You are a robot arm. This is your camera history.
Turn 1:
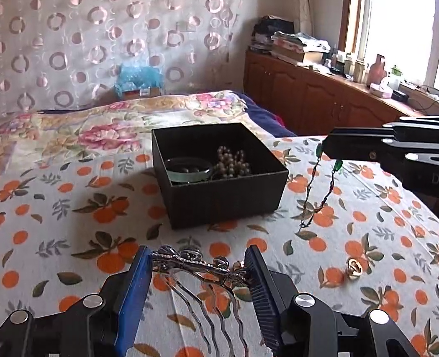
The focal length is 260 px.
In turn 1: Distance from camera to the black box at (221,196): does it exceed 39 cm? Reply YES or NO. NO
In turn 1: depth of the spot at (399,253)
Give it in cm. 25.4
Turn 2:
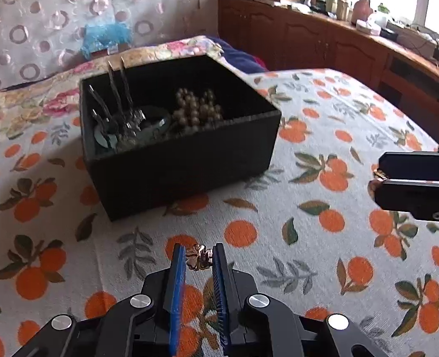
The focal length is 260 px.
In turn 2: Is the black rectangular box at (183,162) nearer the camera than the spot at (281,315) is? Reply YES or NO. NO
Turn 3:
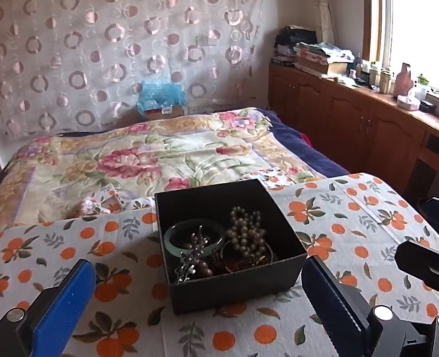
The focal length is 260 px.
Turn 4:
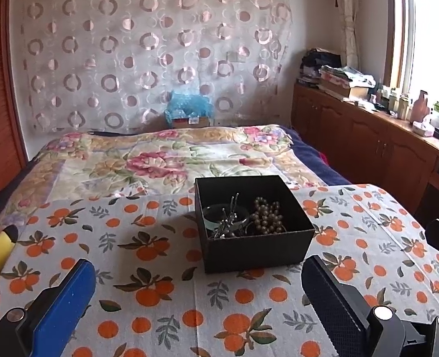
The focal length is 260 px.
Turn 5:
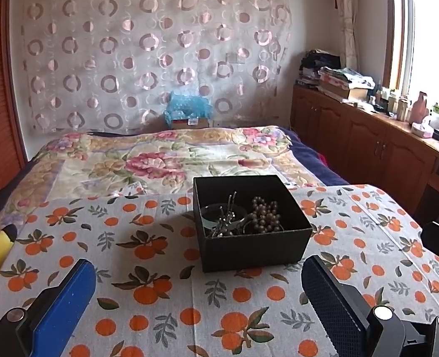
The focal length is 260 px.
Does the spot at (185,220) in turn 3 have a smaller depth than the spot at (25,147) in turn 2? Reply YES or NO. NO
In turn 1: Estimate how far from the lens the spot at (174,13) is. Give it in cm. 172.9
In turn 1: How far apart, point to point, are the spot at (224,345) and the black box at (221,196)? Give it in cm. 13.9
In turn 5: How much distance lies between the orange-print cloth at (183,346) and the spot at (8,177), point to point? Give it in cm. 116.5
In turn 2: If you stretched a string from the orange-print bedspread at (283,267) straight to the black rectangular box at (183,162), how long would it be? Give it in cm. 8.9
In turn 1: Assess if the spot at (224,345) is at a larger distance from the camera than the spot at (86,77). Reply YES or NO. NO
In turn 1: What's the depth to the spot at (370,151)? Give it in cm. 14.7
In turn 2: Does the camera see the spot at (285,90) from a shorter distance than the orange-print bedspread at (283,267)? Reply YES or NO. NO
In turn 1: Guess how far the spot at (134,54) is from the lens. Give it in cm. 181.3
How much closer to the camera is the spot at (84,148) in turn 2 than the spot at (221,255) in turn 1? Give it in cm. 10.9
